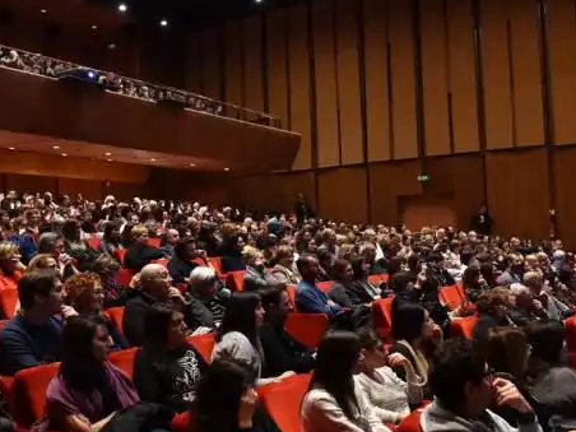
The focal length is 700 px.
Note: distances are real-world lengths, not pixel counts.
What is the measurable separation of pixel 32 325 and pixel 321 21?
520 inches

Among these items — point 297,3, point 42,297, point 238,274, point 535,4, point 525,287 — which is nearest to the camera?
point 42,297

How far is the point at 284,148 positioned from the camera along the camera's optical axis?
1519 cm

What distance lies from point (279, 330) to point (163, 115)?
10035 millimetres

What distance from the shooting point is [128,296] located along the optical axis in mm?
3880

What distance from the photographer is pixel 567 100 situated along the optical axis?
12.2 metres

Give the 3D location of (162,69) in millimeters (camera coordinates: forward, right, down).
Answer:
(16756, -3024, -3533)

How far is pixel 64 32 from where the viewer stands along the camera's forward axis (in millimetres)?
15505

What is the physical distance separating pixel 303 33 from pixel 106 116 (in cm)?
539

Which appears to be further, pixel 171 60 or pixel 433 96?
pixel 171 60

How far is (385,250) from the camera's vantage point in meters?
8.01

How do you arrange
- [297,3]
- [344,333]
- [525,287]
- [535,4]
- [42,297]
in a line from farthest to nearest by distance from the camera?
1. [297,3]
2. [535,4]
3. [525,287]
4. [42,297]
5. [344,333]

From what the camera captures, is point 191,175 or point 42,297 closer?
point 42,297

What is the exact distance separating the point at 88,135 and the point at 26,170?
2890mm

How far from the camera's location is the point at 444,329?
3940 mm

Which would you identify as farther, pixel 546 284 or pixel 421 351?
pixel 546 284

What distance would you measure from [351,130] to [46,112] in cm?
632

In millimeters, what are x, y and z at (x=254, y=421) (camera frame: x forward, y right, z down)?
(1978, -96, 582)

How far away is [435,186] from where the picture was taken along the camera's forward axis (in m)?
13.6

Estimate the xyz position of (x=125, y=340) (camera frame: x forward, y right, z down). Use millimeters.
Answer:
(3402, -792, 609)

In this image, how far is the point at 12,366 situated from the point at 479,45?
1203 centimetres

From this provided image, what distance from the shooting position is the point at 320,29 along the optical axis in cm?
1506

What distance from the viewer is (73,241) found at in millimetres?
5643
